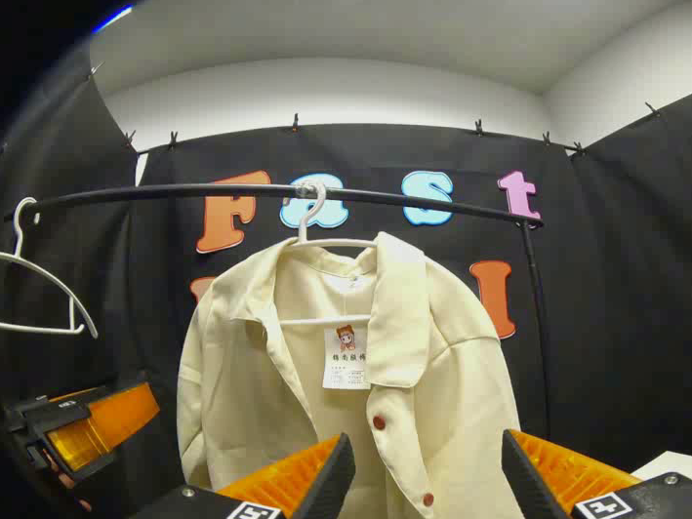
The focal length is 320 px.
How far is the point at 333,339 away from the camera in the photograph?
13.22 inches

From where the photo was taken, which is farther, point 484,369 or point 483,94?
point 483,94

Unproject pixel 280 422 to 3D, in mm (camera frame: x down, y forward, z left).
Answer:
(216, 325, 90)

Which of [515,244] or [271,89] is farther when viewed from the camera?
[271,89]

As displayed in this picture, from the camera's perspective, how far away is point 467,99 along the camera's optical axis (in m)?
1.989

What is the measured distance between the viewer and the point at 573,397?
0.865m

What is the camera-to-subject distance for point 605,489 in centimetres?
4.8

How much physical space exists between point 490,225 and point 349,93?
1.486 m

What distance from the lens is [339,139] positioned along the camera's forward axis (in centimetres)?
121.9

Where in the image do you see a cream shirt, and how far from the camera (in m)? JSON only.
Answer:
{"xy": [340, 403], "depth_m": 0.320}

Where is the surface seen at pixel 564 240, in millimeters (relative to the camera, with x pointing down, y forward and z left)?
(-119, 1093, -915)

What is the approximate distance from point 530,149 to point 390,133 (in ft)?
2.249

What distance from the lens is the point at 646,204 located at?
832mm

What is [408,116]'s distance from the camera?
1.869 meters

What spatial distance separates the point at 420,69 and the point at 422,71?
32 mm

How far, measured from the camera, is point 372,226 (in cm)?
111.3

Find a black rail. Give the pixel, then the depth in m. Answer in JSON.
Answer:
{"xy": [183, 191], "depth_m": 0.375}

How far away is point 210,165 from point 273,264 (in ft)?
3.430

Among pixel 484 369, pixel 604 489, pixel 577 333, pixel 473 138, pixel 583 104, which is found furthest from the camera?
pixel 583 104

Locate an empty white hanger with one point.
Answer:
(32, 286)
